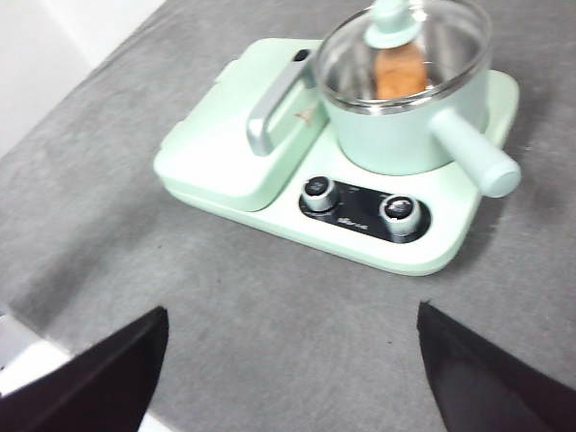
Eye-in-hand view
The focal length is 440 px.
In this image, the depth of pixel x=203, y=86 is roughly 74 centimeters.
Looking at pixel x=70, y=135 and pixel x=185, y=248, the camera sits closer to pixel x=185, y=248.
The distance from the camera to pixel x=18, y=281 comes out to 60 centimeters.
The camera is separated from pixel x=552, y=71 by 51 centimeters.
From the lens, pixel x=567, y=98 is about 48 centimeters away.
